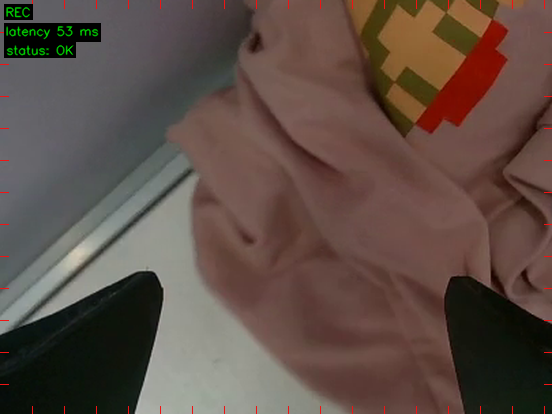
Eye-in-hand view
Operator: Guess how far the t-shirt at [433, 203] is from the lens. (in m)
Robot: 0.193 meters
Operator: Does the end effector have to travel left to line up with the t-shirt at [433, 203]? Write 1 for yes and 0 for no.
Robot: 0
